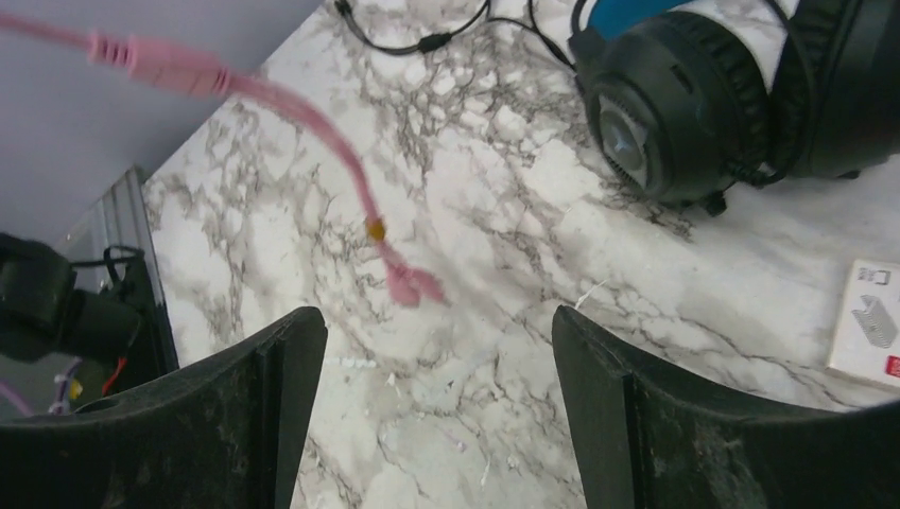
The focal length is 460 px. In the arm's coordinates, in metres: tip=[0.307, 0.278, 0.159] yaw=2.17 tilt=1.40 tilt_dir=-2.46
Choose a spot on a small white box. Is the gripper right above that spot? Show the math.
Small white box: pixel (864, 357)
Going straight down, the gripper lands at: (552, 400)
Error right in the image ≈ 0.143 m
Error up in the image ≈ 0.002 m
Image right, in the arm's axes = (cos(yaw), sin(yaw)) = (cos(2.17), sin(2.17)) = (-0.564, 0.826)
Image up, in the arm's axes = (-sin(yaw), cos(yaw)) = (-0.826, -0.564)
Move = error right · image right + error up · image up = 0.143 · (-0.564, 0.826) + 0.002 · (-0.826, -0.564) = (-0.082, 0.117) m
New position = tip + move = (0.307, 0.278) + (-0.082, 0.117) = (0.225, 0.395) m
Length of the move = √((-0.082)² + 0.117²) = 0.143 m
Lined up (within 0.02 m)? 0.143 ≥ 0.02, so no
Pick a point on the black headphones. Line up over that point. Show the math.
Black headphones: pixel (692, 124)
Going straight down, the gripper lands at: (552, 400)
Error right in the image ≈ 0.098 m
Error up in the image ≈ 0.097 m
Image right, in the arm's axes = (cos(yaw), sin(yaw)) = (cos(2.17), sin(2.17)) = (-0.564, 0.826)
Image up, in the arm's axes = (-sin(yaw), cos(yaw)) = (-0.826, -0.564)
Move = error right · image right + error up · image up = 0.098 · (-0.564, 0.826) + 0.097 · (-0.826, -0.564) = (-0.135, 0.026) m
New position = tip + move = (0.307, 0.278) + (-0.135, 0.026) = (0.172, 0.304) m
Length of the move = √((-0.135)² + 0.026²) = 0.137 m
Lined up before moving (within 0.02 m)? 0.137 ≥ 0.02, so no
